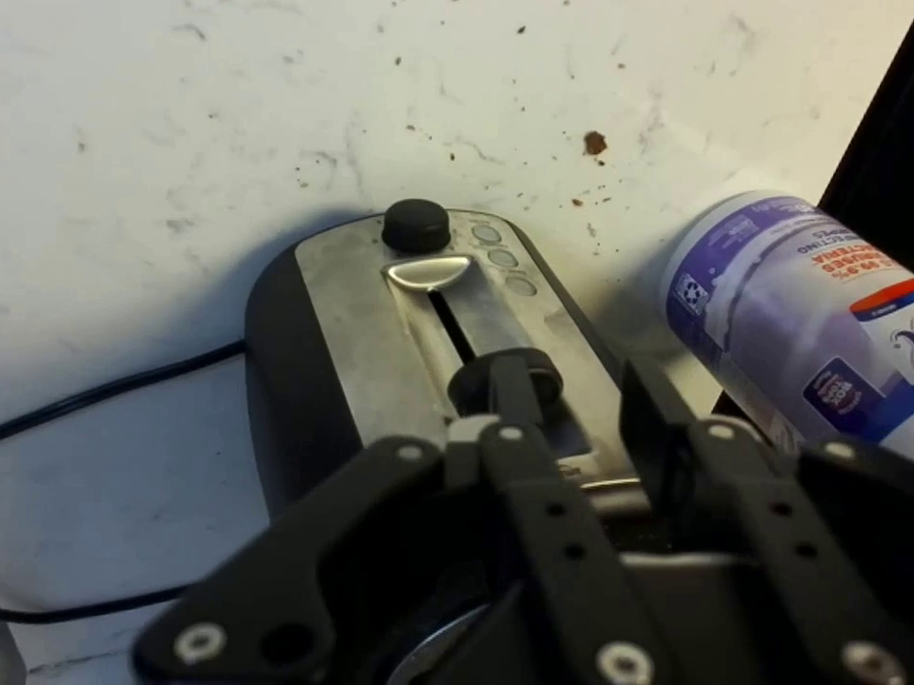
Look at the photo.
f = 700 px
Which one is less deep in the scene, the black dial at (x=416, y=228) or the lever at (x=470, y=385)?
the lever
1 centimetre wide hole, the black dial at (x=416, y=228) pass or not
Yes or no?
no
